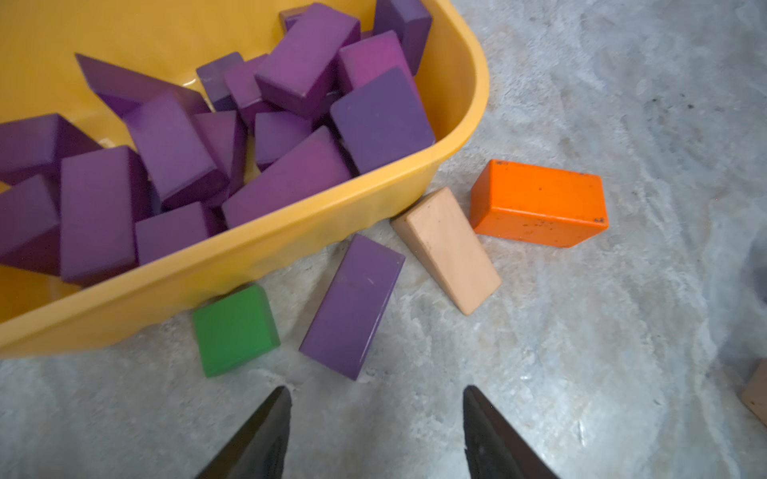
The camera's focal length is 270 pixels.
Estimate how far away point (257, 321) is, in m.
0.124
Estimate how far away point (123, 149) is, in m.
0.128
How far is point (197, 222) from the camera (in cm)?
12.0
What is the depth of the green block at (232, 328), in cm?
11.9
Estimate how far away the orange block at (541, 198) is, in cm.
13.9
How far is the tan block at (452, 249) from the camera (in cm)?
14.0
